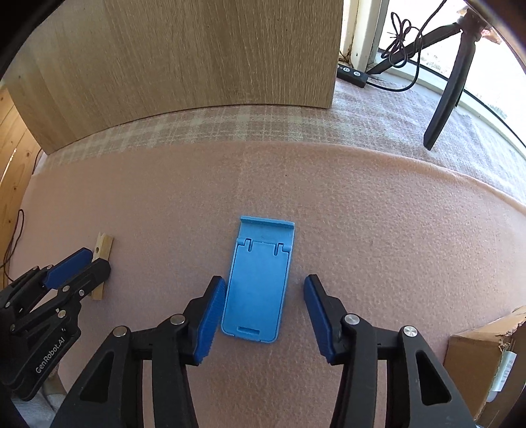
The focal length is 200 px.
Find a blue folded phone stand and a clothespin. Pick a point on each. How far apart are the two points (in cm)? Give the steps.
Blue folded phone stand: pixel (260, 280), depth ~ 12.2 cm
Clothespin: pixel (102, 250), depth ~ 13.3 cm
Offset across the image ~ 13.6 cm
Depth offset = 13.3 - 12.2 = 1.1 cm
Total distance = sqrt(offset across the image**2 + depth offset**2) = sqrt(13.6**2 + 1.1**2) = 13.6 cm
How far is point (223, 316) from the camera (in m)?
0.117
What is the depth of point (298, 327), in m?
0.116
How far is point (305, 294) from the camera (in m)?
0.115
